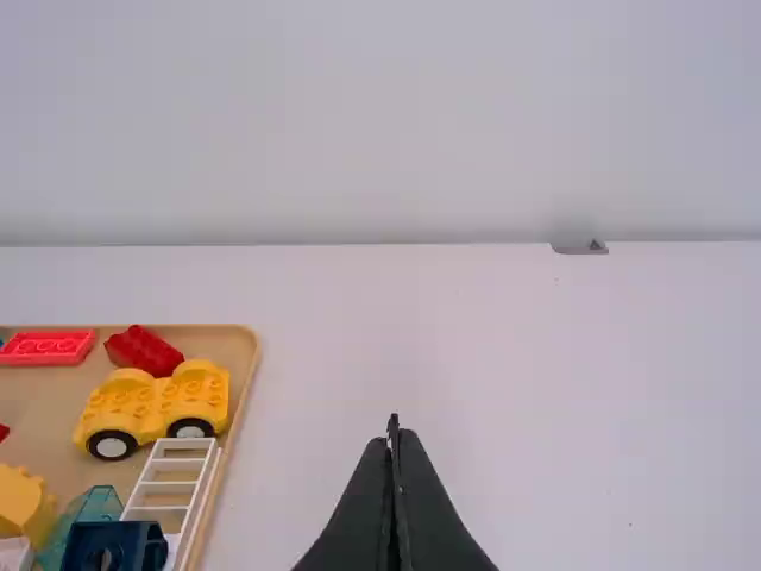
Operator: The yellow curved block at 138,405 would fall on which page of a book spread, right or left, if the image is printed as-is?
Robot: Left.
Operator: Suppose the image is mirrored so that its top and bottom trade places. Is the red studded block at 136,347 then on the left or right side?
Robot: Left.
Operator: Viewing the camera frame through a mirror by mistake, on which side of the gripper would the red studded block at 136,347 seem to be, left or right?
Robot: Right.
